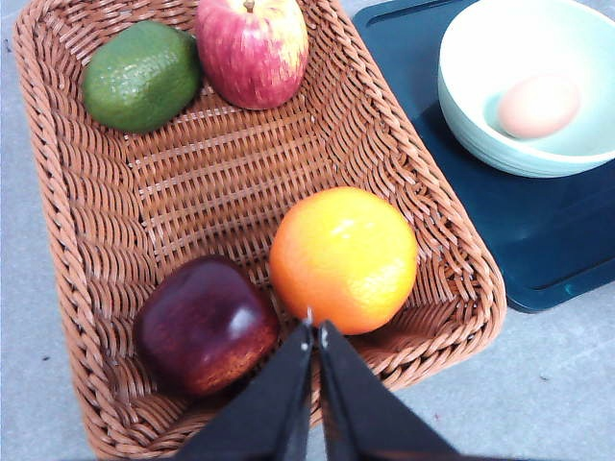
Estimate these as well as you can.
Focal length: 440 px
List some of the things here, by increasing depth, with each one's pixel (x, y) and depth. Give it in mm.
1. red apple: [206, 326], 190 mm
2. orange fruit: [347, 254], 206 mm
3. red apple: [254, 53], 256 mm
4. green avocado: [142, 78], 258 mm
5. brown wicker basket: [122, 211], 261 mm
6. dark blue tray: [552, 241], 291 mm
7. brown egg: [541, 105], 320 mm
8. light green bowl: [492, 45], 327 mm

